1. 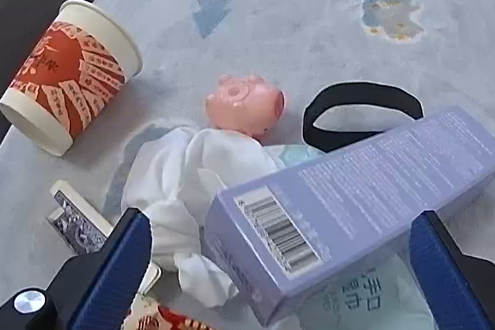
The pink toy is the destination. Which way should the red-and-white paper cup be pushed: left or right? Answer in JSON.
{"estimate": "right"}
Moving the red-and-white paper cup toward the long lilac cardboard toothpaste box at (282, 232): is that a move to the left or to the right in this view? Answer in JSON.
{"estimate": "right"}
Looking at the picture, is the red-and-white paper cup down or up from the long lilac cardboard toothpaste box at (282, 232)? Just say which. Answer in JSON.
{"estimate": "up"}
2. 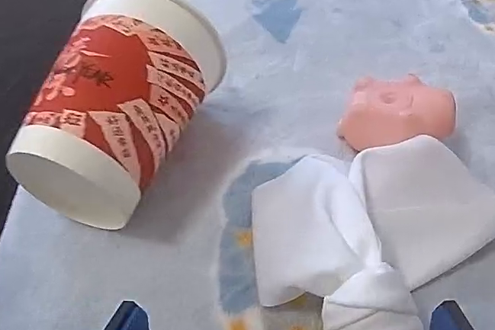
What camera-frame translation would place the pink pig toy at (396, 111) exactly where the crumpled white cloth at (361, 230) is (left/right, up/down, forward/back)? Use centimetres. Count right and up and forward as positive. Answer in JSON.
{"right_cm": -2.0, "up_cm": -4.4, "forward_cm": -3.6}
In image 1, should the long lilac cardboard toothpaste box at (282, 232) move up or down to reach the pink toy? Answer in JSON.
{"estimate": "up"}
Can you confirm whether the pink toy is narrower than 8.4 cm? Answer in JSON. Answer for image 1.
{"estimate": true}
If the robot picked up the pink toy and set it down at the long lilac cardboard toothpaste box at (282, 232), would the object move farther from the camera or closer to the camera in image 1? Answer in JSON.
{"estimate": "closer"}
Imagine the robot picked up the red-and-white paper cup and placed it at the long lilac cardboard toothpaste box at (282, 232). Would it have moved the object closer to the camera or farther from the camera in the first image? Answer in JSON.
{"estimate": "closer"}
